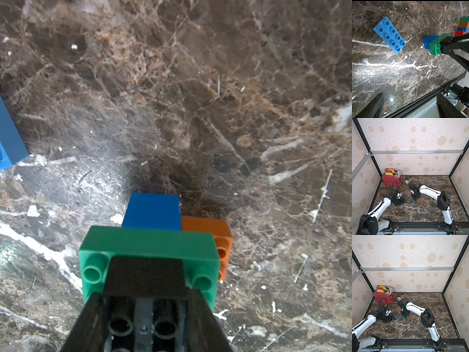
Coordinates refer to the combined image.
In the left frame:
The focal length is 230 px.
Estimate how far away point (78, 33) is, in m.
0.127
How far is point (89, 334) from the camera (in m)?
0.070
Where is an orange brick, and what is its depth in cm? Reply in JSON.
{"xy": [210, 225], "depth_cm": 14.9}
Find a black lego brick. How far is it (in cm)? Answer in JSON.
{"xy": [142, 327], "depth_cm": 8.8}
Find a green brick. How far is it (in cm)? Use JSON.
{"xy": [149, 248], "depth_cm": 10.4}
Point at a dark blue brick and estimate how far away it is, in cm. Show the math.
Pixel: (153, 211)
Opposite edges: (126, 209), (180, 213)
Size in the image = sqrt((180 - 126)^2 + (213 - 209)^2) = 54 px
Real size: about 3.2 cm
Depth = focal length * real size / size in the image = 230 * 3.2 / 54 = 13.6 cm
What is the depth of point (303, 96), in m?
0.127
